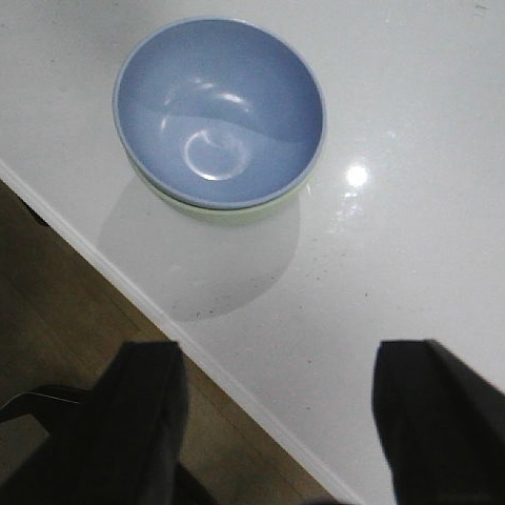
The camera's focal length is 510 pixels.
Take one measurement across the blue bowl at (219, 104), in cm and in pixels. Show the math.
Actual span ≈ 12.8 cm
Edge pixels: (115, 114), (323, 114)
Span in pixels = 323 - 115 = 208 px
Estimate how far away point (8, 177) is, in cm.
38.7
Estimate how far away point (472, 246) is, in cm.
36.1
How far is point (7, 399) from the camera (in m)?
0.981
